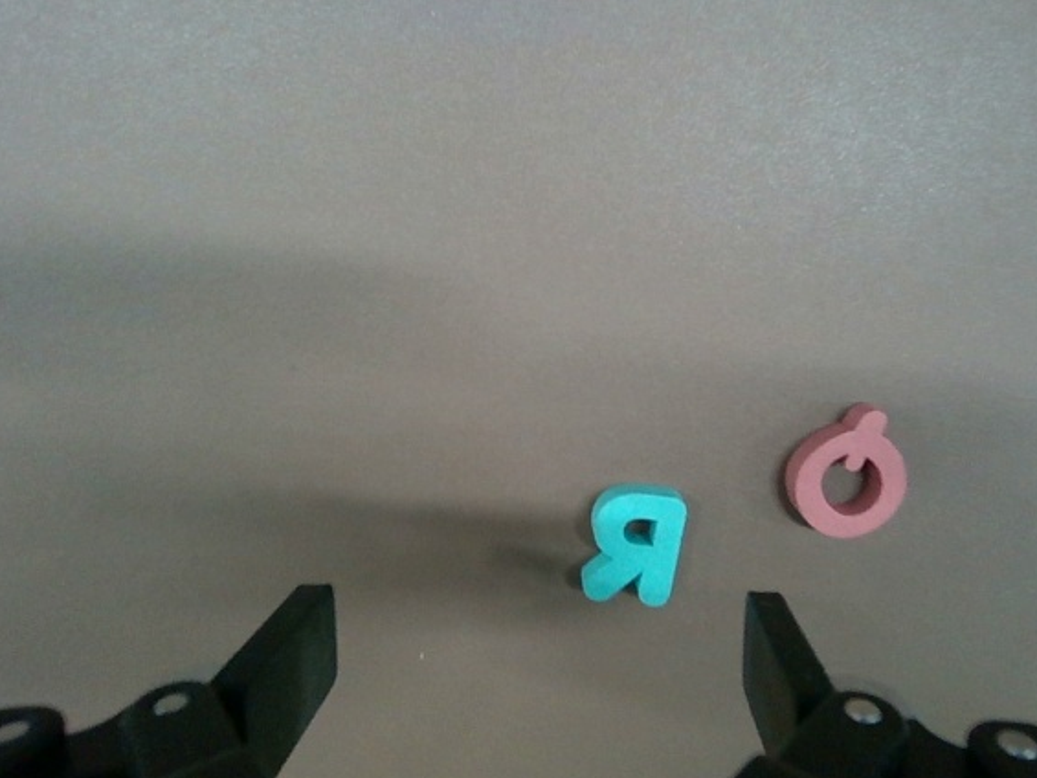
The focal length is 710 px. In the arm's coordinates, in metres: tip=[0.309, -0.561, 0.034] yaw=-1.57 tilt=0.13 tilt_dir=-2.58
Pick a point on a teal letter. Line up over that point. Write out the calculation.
Teal letter: pixel (635, 556)
Going straight down, the gripper lands at: (539, 544)
Error right in the picture ≈ 0.027 m
Error up in the picture ≈ -0.001 m
Picture right, in the arm's axes = (cos(yaw), sin(yaw)) = (cos(-1.57), sin(-1.57)) = (0.001, -1.000)
Picture up, in the arm's axes = (-sin(yaw), cos(yaw)) = (1.000, 0.001)
Move = error right · picture right + error up · picture up = 0.027 · (0.001, -1.000) + (-0.001) · (1.000, 0.001) = (-0.001, -0.027) m
New position = tip + move = (0.309, -0.561) + (-0.001, -0.027) = (0.308, -0.588) m
Distance to move = √((-0.001)² + (-0.027)²) = 0.027 m
Already lined up (within 0.02 m)? 0.027 ≥ 0.02, so no
